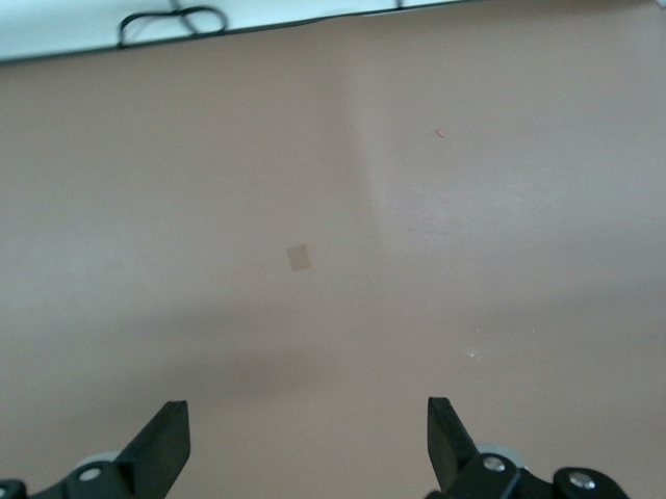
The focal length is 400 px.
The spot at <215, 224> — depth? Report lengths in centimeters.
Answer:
Seen from the camera, the spot at <215, 224> lies at a depth of 49.3 centimeters.
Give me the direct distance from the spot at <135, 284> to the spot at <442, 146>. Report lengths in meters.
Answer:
The Euclidean distance from the spot at <135, 284> to the spot at <442, 146> measures 0.415 meters.
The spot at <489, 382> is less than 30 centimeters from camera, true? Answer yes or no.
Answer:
No.
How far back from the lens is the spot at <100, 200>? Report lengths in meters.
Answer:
The distance between the lens and the spot at <100, 200> is 0.489 meters.
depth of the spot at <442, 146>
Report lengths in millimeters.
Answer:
The spot at <442, 146> is at a depth of 500 millimeters.
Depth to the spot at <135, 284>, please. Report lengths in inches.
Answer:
From where the picture was taken, the spot at <135, 284> is about 19.3 inches away.
